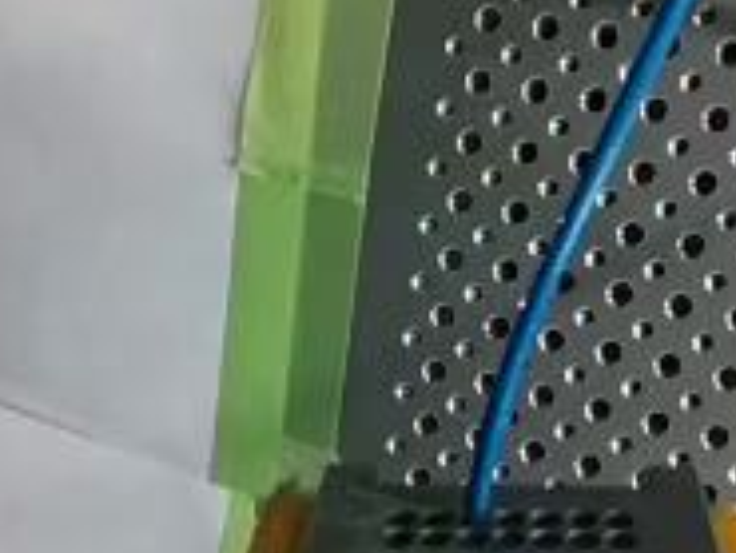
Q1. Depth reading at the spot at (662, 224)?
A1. approximately 38.0 cm

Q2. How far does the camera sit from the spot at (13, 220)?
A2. approximately 49.2 cm

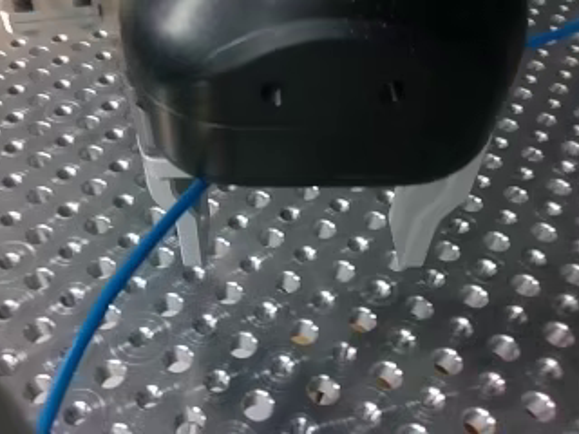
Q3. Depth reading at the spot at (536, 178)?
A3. approximately 23.2 cm

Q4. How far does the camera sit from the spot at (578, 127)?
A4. approximately 25.8 cm

